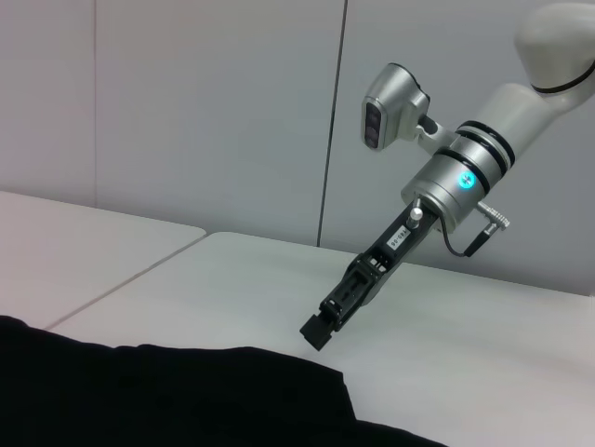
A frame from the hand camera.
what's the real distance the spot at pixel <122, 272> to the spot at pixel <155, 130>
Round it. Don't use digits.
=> Thirty centimetres.
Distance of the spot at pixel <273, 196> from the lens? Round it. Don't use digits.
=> Eighty-eight centimetres.
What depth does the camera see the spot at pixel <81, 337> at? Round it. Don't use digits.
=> Fifty-two centimetres.
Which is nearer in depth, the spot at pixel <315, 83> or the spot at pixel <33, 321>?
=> The spot at pixel <33, 321>.
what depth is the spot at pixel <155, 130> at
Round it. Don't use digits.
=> Ninety centimetres.
